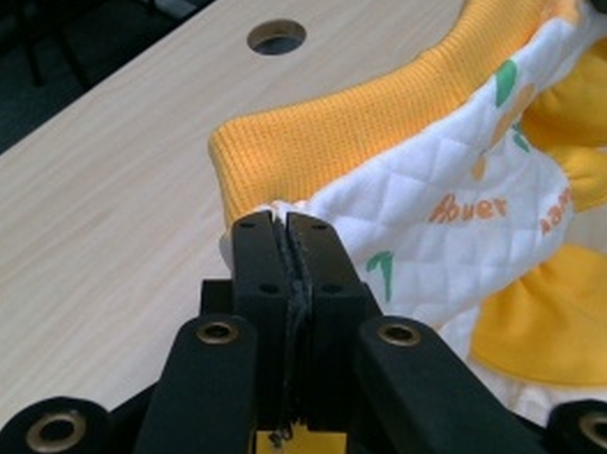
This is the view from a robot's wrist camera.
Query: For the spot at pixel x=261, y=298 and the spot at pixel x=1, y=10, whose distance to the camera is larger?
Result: spot at pixel x=1, y=10
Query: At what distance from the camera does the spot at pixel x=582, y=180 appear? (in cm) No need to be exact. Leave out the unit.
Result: 17
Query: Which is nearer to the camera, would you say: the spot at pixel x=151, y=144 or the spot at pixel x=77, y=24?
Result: spot at pixel x=151, y=144
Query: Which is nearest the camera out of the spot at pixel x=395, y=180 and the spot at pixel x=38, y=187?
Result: spot at pixel x=395, y=180
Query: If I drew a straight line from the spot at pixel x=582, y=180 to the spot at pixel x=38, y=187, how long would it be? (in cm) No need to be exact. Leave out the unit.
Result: 33
